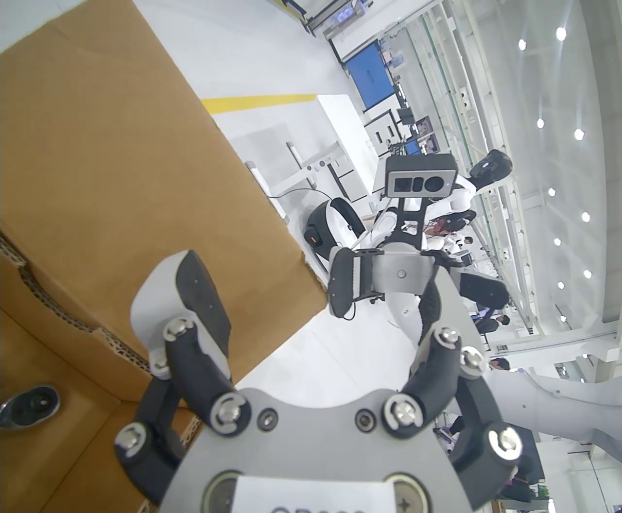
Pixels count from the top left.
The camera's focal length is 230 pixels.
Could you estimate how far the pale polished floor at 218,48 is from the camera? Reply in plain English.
The camera is 1.79 metres from the pale polished floor at 218,48.

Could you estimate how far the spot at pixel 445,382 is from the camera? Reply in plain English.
The camera is 0.07 metres from the spot at pixel 445,382.

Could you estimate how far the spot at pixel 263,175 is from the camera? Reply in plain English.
The camera is 1.73 metres from the spot at pixel 263,175.

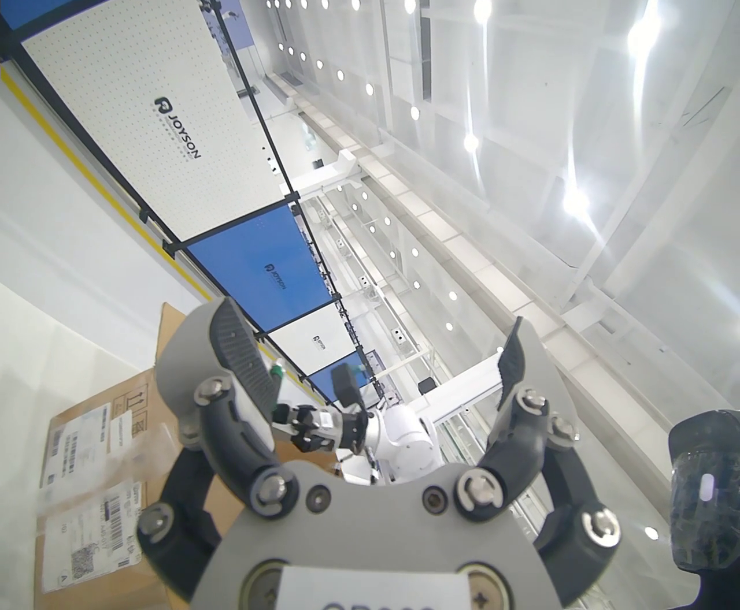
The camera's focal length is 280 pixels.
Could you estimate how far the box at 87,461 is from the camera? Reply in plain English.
The camera is 0.28 metres from the box at 87,461.

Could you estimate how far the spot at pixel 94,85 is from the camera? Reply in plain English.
The camera is 1.45 metres from the spot at pixel 94,85.

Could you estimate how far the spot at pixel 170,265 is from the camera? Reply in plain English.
The camera is 2.21 metres from the spot at pixel 170,265.

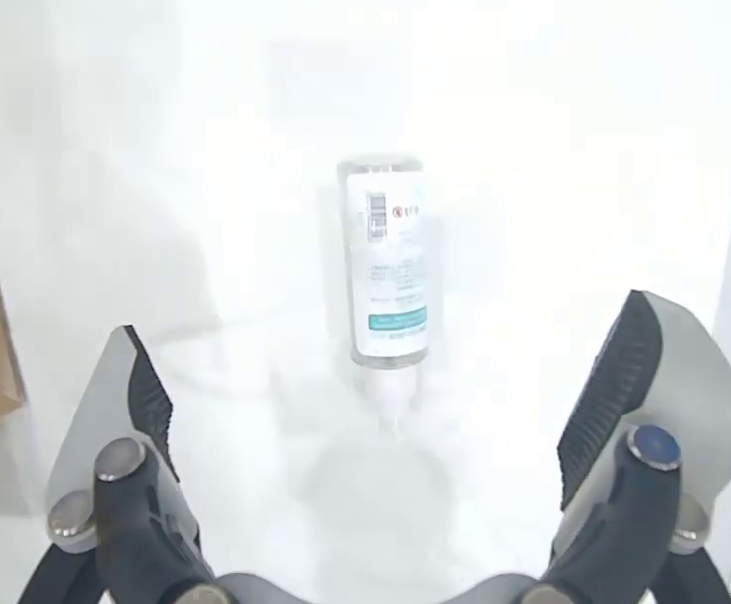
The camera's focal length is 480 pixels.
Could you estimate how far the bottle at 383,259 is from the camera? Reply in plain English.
The camera is 0.21 metres from the bottle at 383,259.

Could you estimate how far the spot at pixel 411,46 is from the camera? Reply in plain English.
The camera is 0.22 metres from the spot at pixel 411,46.

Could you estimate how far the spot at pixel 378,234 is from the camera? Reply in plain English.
The camera is 0.21 metres from the spot at pixel 378,234.

